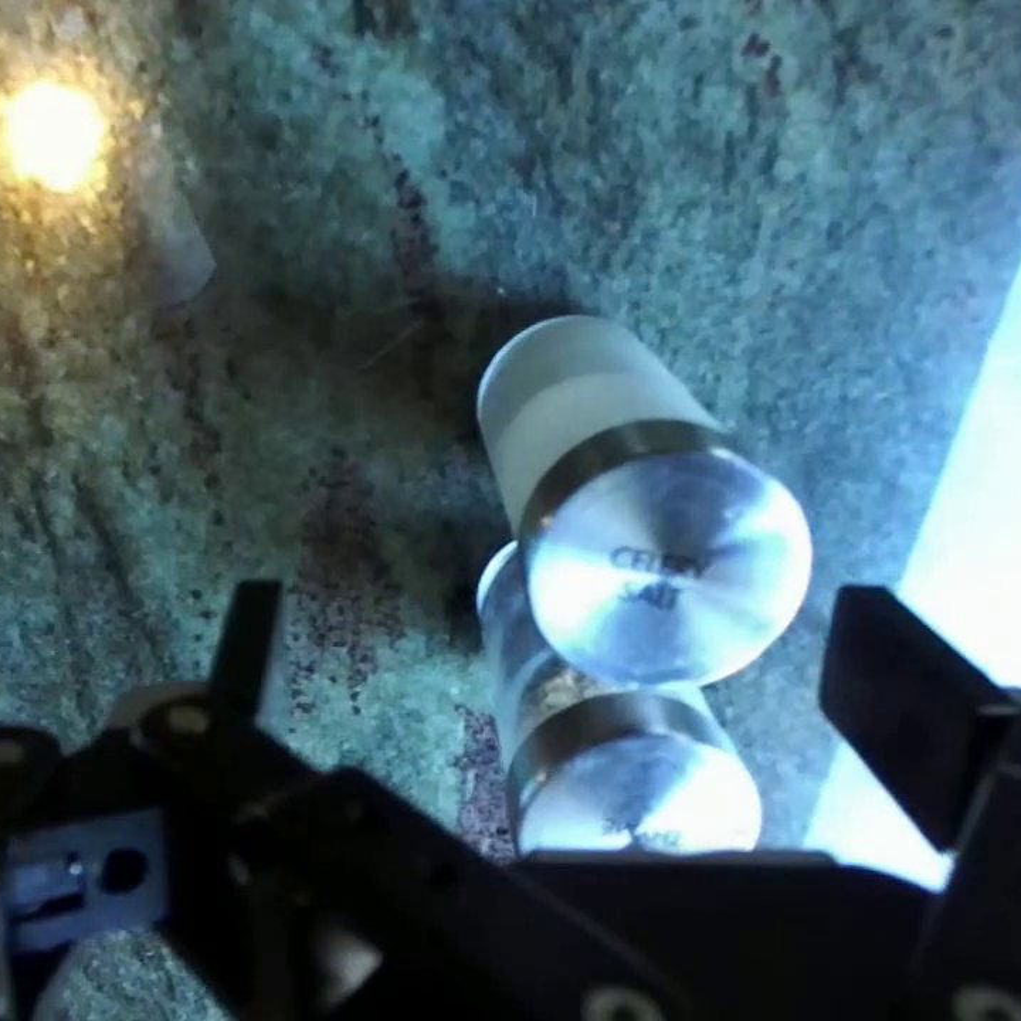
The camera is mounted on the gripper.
- Before I do anything, I need to know how wide the lid seen at (665, 533) is. Answer in mm. Tell me briefly.
- Looks like 46 mm.
